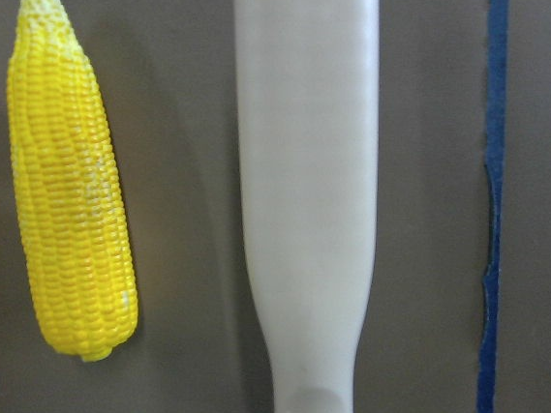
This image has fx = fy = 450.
For this image, determine the depth of point column 30, row 109. 205 millimetres
Depth to point column 123, row 402, please. 284 millimetres
distance camera point column 178, row 173 251 millimetres
If you stretched a string from point column 440, row 345 straight to point column 142, row 187, how long would it be? 196 millimetres
I'd like the distance from the camera to point column 142, row 187. 254 millimetres
